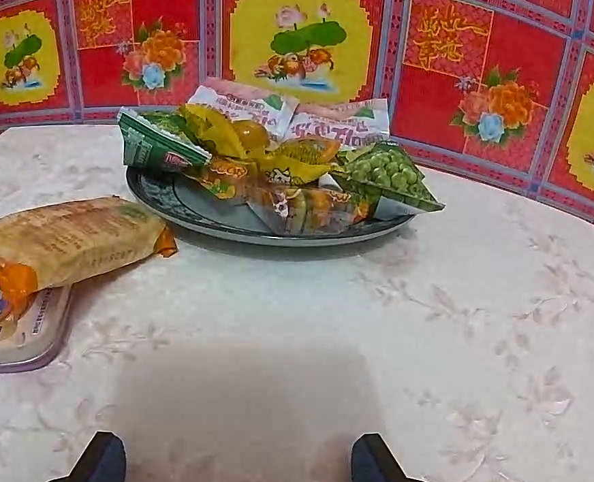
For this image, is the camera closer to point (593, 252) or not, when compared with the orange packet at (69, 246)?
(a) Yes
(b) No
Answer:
b
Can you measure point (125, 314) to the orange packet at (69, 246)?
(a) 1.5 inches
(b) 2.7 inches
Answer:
a
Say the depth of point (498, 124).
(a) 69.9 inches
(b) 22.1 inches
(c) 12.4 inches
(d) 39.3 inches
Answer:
c
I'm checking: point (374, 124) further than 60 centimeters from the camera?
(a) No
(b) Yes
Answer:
a
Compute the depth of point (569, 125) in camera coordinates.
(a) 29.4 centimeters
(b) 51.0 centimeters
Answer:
a
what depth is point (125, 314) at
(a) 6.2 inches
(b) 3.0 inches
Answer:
a
